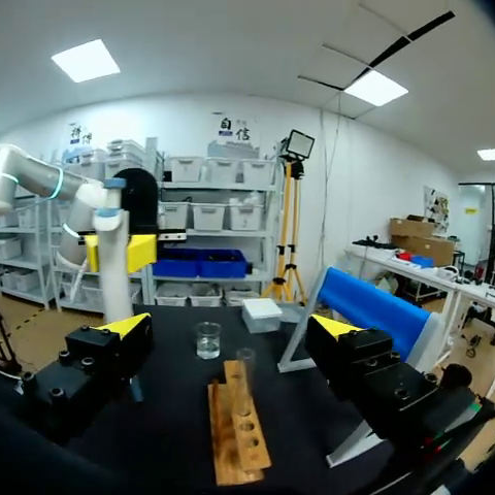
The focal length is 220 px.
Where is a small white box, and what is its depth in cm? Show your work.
Pixel: (207, 213)
Endpoints: (194, 217), (223, 217)
Span in the image = 223 - 194 = 29 px
True span ~ 24.3 cm
Depth = focal length * true span / span in the image = 220 * 24.3 / 29 = 184.3 cm
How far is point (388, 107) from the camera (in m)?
1.870
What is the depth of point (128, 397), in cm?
32.6
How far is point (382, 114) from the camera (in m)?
2.103
